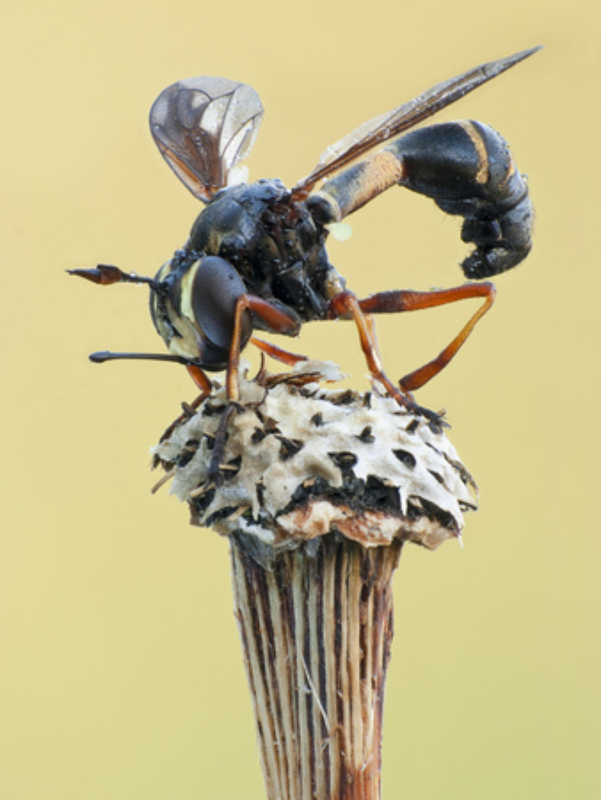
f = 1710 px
What's the range from the camera to the conopid fly located at (292, 226) in cm? Reply in plain English.
Answer:
The scene depth at the conopid fly located at (292, 226) is 4.3 centimetres.
